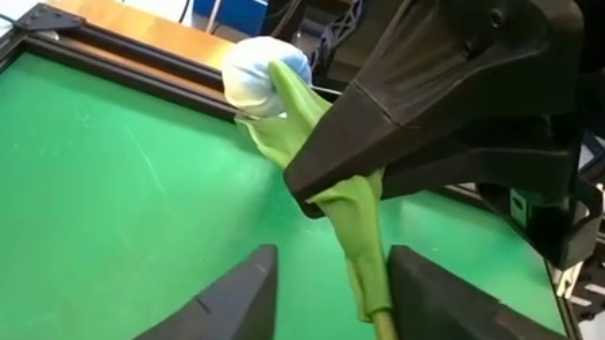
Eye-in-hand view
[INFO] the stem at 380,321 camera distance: 9.9 centimeters
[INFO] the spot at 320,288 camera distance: 44.1 centimeters
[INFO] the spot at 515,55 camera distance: 11.3 centimeters
